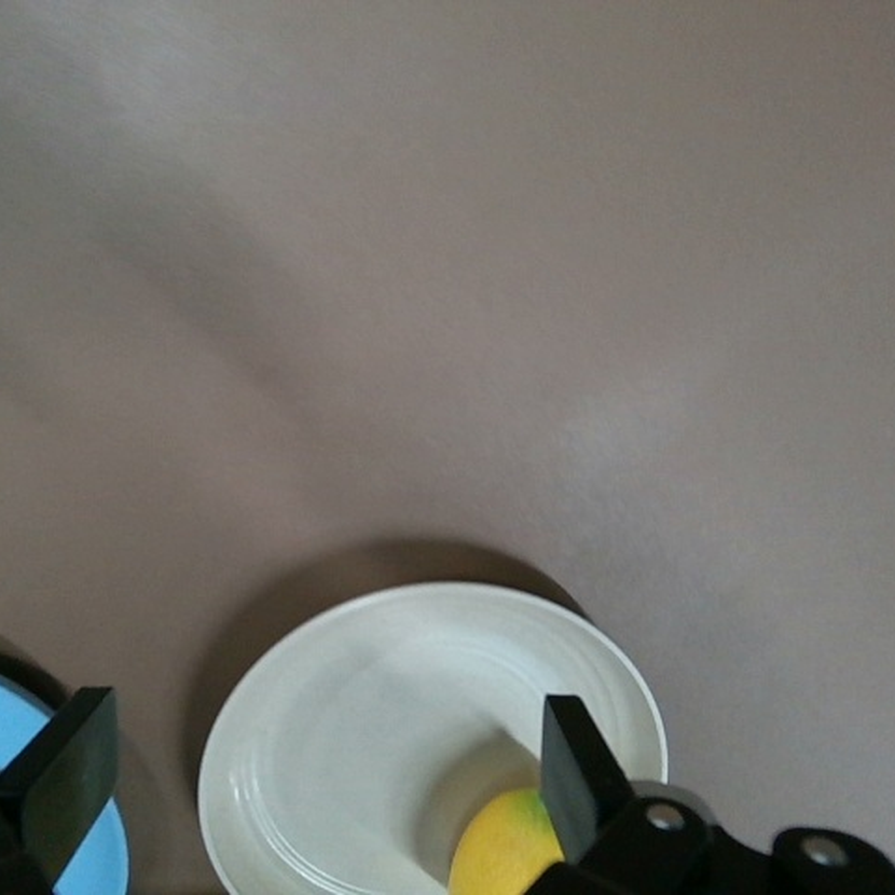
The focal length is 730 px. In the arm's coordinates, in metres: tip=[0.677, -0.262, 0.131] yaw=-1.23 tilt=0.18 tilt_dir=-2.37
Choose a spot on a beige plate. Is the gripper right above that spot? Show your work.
Beige plate: at (332, 744)
Where the gripper would land: (325, 527)
Gap right in the image ≈ -0.001 m
Gap up in the image ≈ -0.095 m
Image right, in the arm's axes = (cos(yaw), sin(yaw)) = (cos(-1.23), sin(-1.23)) = (0.334, -0.942)
Image up, in the arm's axes = (-sin(yaw), cos(yaw)) = (0.942, 0.334)
Move = gap right × image right + gap up × image up = -0.001 × (0.334, -0.942) + (-0.095) × (0.942, 0.334) = (-0.090, -0.031) m
Goal = tip + move = (0.677, -0.262) + (-0.090, -0.031) = (0.587, -0.293) m
Distance to move = √((-0.090)² + (-0.031)²) = 0.095 m
Lined up (within 0.02 m)? 0.095 ≥ 0.02, so no
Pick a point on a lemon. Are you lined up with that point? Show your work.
Lemon: at (508, 847)
Where the gripper would land: (325, 527)
Gap right in the image ≈ 0.067 m
Gap up in the image ≈ -0.121 m
Image right, in the arm's axes = (cos(yaw), sin(yaw)) = (cos(-1.23), sin(-1.23)) = (0.334, -0.942)
Image up, in the arm's axes = (-sin(yaw), cos(yaw)) = (0.942, 0.334)
Move = gap right × image right + gap up × image up = 0.067 × (0.334, -0.942) + (-0.121) × (0.942, 0.334) = (-0.092, -0.104) m
Goal = tip + move = (0.677, -0.262) + (-0.092, -0.104) = (0.585, -0.366) m
Distance to move = √((-0.092)² + (-0.104)²) = 0.139 m
Lined up (within 0.02 m)? 0.139 ≥ 0.02, so no
